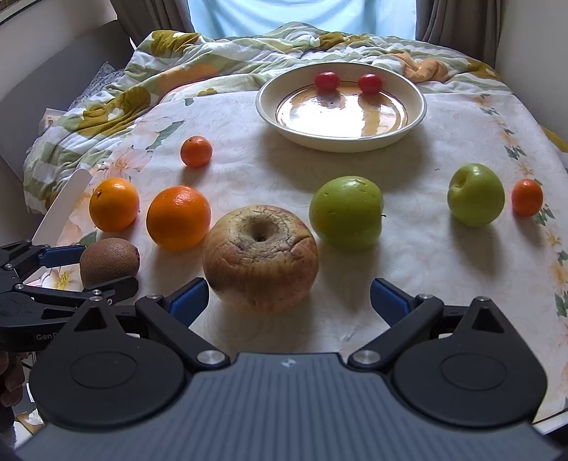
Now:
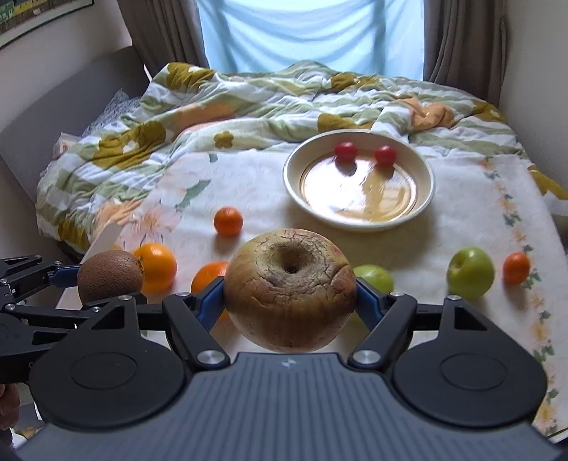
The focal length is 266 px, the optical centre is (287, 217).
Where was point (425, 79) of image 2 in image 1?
[417, 39]
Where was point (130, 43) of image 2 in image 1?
[114, 17]
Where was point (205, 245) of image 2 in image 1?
[171, 179]
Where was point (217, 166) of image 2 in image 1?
[192, 108]
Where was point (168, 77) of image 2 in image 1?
[153, 44]
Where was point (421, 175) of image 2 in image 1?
[411, 100]
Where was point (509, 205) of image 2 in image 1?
[510, 139]
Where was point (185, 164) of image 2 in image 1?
[160, 111]
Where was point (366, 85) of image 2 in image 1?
[356, 42]
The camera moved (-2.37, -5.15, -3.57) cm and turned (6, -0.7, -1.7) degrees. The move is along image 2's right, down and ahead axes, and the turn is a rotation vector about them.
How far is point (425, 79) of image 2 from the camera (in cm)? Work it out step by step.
In image 1: (417, 39)
Lens distortion: too large to triangulate
Depth by eye ≈ 118.9 cm
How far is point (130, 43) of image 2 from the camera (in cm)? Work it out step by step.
In image 1: (114, 17)
Lens distortion: too large to triangulate
Depth by eye ≈ 121.1 cm
